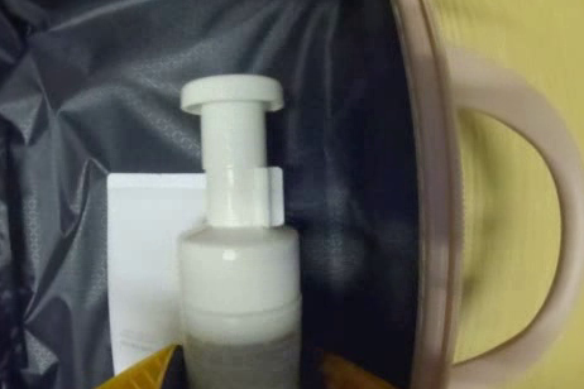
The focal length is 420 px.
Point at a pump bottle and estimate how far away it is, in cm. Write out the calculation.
Position in the image: (238, 281)
Endpoints: (179, 285), (300, 283)
Size in the image = √((300 - 179)² + (285 - 283)²) = 121 px
Physical size ≈ 3.4 cm
Distance = focal length × physical size / size in the image = 420 × 3.4 / 121 = 11.8 cm
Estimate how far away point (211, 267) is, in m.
0.111
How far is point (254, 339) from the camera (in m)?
0.112
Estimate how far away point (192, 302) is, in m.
0.117
